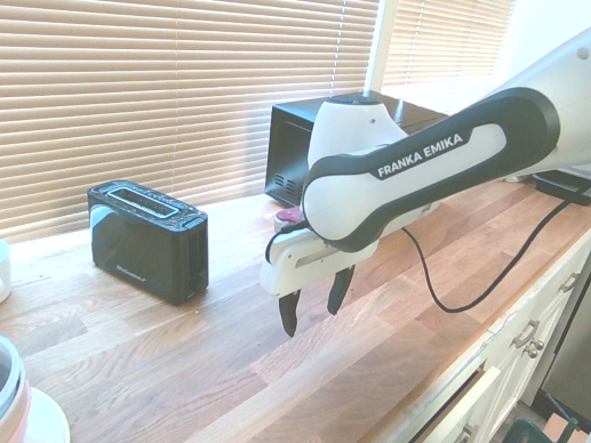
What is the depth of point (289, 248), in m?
0.560
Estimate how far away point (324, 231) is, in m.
0.450
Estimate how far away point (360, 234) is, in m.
0.433
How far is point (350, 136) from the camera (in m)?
0.527
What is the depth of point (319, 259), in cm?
61.2
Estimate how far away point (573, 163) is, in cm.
36.9
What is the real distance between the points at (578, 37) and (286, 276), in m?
0.407
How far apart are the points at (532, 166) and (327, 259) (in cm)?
33.5
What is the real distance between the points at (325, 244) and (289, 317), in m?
0.125
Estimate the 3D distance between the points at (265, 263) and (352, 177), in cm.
21.2
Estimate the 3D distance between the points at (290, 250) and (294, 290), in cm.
7.9
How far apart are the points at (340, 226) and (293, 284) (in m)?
0.191
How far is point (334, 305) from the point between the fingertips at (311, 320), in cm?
4.3
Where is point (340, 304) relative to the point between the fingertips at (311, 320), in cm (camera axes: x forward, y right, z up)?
1.6, 4.3, 2.1
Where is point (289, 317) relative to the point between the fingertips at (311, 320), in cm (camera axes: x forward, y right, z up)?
-5.5, -2.7, 1.8
